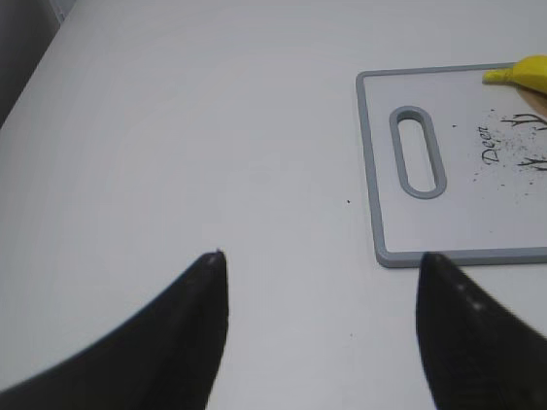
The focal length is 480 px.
To tow the handle @ 406,113 toward the nearer side edge of the picture, do you pull it left?

no

If this photo were mirrored horizontally, on which side of the handle @ 406,113 would the gripper appear, left or right?

right

